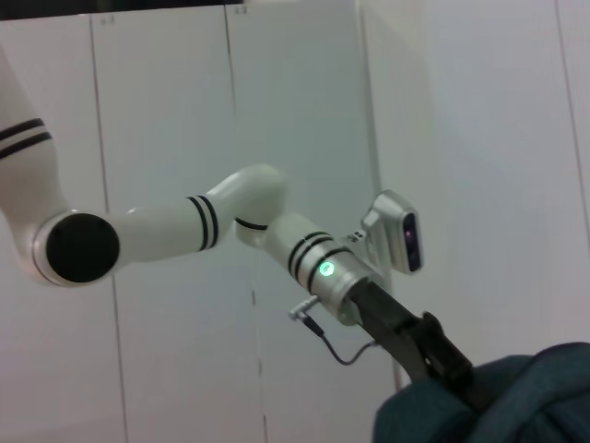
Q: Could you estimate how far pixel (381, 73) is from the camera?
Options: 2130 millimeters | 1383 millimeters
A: 1383 millimeters
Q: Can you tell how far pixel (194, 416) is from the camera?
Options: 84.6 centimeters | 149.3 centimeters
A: 149.3 centimeters
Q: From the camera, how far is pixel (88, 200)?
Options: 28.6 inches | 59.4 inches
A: 59.4 inches
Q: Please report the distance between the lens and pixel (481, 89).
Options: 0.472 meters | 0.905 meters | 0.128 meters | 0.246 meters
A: 0.905 meters
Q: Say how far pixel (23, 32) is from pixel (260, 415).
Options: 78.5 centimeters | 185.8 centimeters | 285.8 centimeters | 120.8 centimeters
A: 120.8 centimeters
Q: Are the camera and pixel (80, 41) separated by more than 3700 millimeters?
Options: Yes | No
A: No
